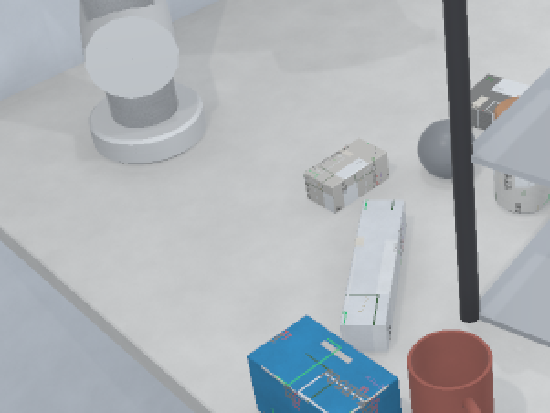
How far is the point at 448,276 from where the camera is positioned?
127.1 cm

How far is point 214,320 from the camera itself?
1267 millimetres

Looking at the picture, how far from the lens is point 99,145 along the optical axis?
151.2cm

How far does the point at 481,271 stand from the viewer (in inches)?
50.02

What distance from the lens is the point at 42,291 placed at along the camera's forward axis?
1.833 meters
